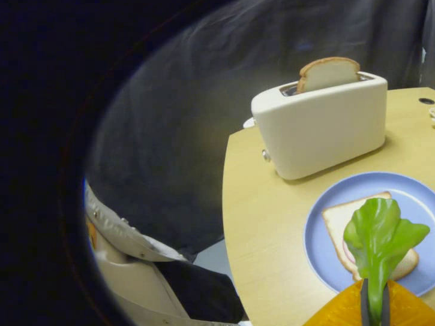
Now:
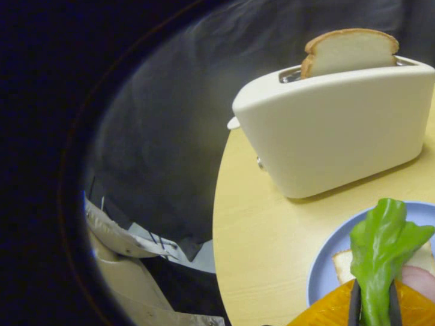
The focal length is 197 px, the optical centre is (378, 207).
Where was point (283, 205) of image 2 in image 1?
[281, 186]
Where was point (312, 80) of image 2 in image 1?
[305, 94]
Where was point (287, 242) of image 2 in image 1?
[287, 213]
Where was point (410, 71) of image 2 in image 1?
[370, 84]
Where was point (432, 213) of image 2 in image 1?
[396, 183]
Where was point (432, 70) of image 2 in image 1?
[385, 81]
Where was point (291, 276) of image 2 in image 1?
[291, 237]
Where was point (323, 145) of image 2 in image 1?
[312, 138]
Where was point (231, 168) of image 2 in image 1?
[233, 166]
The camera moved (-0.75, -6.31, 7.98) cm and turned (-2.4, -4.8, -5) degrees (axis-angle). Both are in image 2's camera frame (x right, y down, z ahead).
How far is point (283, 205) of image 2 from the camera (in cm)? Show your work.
Match in image 1: (281, 186)
Lens distortion: too large to triangulate
Depth by eye ≈ 25.0 cm
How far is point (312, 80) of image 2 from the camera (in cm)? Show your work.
Match in image 1: (305, 94)
Lens distortion: too large to triangulate
Depth by eye ≈ 12.5 cm
